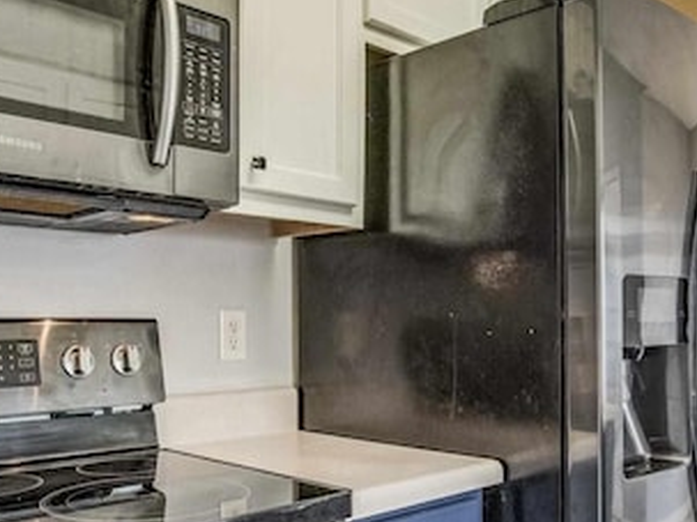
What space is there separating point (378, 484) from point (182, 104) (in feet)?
2.37

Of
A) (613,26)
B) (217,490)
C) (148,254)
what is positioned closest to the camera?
(217,490)

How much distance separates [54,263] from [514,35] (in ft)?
3.30

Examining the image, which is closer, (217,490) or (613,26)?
(217,490)

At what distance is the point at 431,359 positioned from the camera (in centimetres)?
171

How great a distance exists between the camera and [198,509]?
1168mm

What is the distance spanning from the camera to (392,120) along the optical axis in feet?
6.09

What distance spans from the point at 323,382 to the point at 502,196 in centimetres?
65

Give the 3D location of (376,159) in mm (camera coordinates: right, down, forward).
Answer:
(63, -224, 1876)

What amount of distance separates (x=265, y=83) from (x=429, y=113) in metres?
0.36

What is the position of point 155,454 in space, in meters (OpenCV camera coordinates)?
(-0.39, 0.39, 1.65)

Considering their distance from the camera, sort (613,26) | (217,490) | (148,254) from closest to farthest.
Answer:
(217,490) → (613,26) → (148,254)

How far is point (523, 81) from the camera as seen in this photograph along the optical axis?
1591 mm

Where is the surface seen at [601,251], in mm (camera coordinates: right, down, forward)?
(456, -15, 1480)

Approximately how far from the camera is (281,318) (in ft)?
6.66

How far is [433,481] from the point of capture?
1426 mm

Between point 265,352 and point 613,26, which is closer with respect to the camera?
point 613,26

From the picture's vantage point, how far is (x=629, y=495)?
1.47m

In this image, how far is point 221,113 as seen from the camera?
4.89 ft

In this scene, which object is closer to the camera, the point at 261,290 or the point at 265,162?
the point at 265,162

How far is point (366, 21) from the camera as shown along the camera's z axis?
6.08 feet

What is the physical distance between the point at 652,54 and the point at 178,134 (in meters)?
0.91

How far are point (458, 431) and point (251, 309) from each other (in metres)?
0.61
